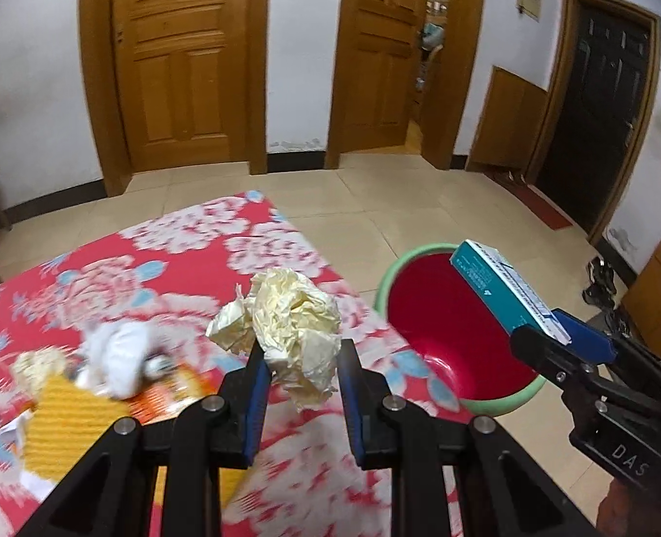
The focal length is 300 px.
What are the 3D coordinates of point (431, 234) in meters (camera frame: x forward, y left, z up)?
(1.395, -0.491, 0.166)

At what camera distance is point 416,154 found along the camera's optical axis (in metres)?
2.183

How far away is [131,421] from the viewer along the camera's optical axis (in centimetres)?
5.7

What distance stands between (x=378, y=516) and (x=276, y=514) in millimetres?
70

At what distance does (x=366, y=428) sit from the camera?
69 millimetres

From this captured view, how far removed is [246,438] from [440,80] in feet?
7.681

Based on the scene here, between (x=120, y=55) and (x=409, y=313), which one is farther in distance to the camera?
(x=120, y=55)

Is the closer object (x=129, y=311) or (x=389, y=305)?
(x=129, y=311)

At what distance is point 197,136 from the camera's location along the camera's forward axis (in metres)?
1.581

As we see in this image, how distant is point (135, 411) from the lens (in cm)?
16.6

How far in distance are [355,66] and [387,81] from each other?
331 mm

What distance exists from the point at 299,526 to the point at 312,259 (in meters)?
0.267

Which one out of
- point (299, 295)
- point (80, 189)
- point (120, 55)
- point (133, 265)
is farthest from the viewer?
point (80, 189)

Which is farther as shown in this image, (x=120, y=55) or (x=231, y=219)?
(x=120, y=55)

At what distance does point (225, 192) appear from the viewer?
148.1cm

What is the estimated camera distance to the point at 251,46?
3.726ft

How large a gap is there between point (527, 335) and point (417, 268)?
0.939 feet

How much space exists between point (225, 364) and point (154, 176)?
5.930 feet

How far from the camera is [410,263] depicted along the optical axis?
39.2 centimetres

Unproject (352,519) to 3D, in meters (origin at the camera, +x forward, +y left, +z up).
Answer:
(0.151, -0.019, -0.171)

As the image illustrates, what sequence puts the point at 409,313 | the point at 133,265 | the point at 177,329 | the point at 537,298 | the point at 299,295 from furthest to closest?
the point at 409,313, the point at 133,265, the point at 177,329, the point at 537,298, the point at 299,295

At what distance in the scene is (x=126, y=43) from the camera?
1017 millimetres

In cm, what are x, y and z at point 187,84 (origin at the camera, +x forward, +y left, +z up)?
(133.9, 80.3, 106.6)
